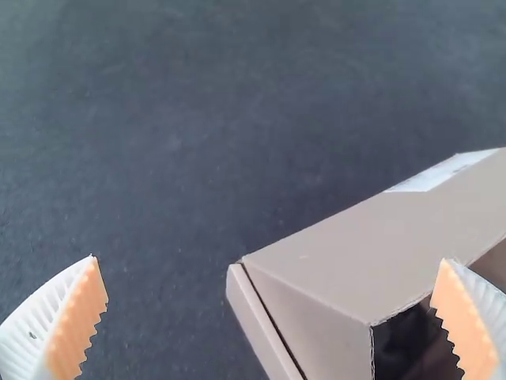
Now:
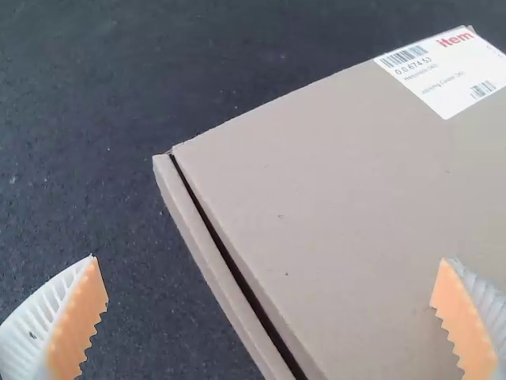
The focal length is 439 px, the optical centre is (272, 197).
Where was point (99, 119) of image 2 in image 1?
[169, 225]
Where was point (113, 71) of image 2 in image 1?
[180, 184]
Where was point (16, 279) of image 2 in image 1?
[94, 345]
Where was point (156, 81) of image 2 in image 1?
[216, 196]
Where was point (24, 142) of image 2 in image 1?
[103, 236]
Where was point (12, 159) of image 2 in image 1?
[91, 248]
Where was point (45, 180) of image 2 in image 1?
[122, 269]
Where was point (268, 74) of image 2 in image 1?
[307, 193]
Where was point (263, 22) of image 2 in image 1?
[304, 147]
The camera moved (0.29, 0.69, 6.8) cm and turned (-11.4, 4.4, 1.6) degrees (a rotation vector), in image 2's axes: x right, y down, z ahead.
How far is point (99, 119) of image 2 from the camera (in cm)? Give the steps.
Same point in image 1: (169, 225)
Lens distortion: too large to triangulate
Estimated depth: about 23.9 cm
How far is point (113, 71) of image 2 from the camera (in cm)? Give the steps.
Same point in image 1: (180, 184)
Lens distortion: too large to triangulate
Estimated depth: about 24.8 cm
